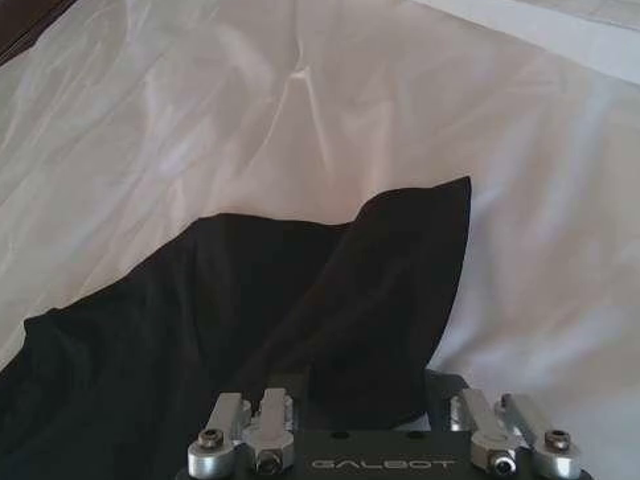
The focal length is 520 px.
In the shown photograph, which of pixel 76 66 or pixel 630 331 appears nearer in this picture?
pixel 630 331

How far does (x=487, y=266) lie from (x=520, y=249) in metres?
0.017

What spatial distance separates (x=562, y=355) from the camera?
0.200 meters

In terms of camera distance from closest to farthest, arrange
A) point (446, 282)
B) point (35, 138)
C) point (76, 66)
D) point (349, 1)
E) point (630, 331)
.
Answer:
point (630, 331)
point (446, 282)
point (349, 1)
point (35, 138)
point (76, 66)

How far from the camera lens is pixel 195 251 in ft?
1.201

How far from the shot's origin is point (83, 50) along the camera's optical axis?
3.088ft

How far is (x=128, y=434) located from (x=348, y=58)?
309 mm

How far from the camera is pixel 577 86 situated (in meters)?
0.278

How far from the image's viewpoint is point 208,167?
17.19 inches

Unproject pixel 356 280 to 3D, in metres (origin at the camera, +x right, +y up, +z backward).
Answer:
(0.019, -0.022, -0.271)

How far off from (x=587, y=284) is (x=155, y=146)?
1.495 ft

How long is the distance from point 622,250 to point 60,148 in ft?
2.161

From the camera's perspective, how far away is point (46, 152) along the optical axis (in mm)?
696

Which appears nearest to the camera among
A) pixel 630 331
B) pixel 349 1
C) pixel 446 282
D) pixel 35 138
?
pixel 630 331

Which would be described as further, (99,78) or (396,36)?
(99,78)

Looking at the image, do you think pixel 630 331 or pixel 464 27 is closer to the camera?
pixel 630 331

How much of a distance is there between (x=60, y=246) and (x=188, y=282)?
23.8 cm

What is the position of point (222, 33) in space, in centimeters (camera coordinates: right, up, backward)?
(-11.2, 23.9, -61.9)

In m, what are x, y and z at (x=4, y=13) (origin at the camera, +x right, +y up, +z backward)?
(-1.441, 1.034, -2.475)

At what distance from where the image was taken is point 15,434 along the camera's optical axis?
0.378m

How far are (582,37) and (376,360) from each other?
19.2 cm

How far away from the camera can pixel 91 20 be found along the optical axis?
1070 mm

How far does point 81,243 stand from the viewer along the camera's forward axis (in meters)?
0.509
